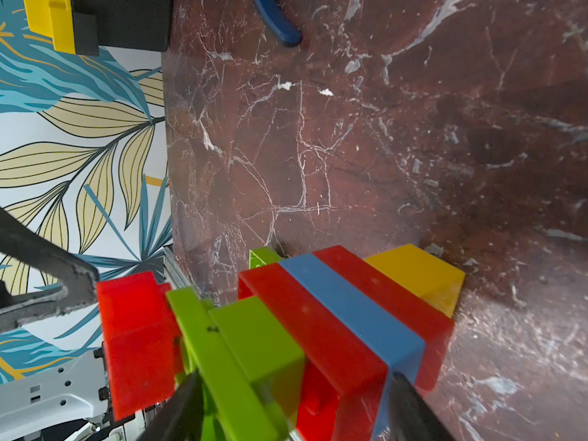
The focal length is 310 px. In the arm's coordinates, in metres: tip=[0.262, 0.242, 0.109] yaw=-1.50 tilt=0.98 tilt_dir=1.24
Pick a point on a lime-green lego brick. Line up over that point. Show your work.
Lime-green lego brick: at (269, 356)
Where the gripper would land: (296, 388)
Gap right in the picture: about -0.003 m
Gap up in the picture: about 0.011 m
Picture right, in the arm's axes = (cos(yaw), sin(yaw)) = (cos(-1.50), sin(-1.50)) = (0.071, -0.997)
Picture up, in the arm's axes = (-sin(yaw), cos(yaw)) = (0.997, 0.071)
Move = gap right * picture right + gap up * picture up = -0.003 * (0.071, -0.997) + 0.011 * (0.997, 0.071) = (0.011, 0.004) m
Target = tip + move = (0.262, 0.242) + (0.011, 0.004) = (0.273, 0.246) m
Length of the move = sqrt(0.011^2 + 0.004^2) = 0.012 m
Lined up before the move (within 0.02 m)? 0.012 < 0.02, so yes
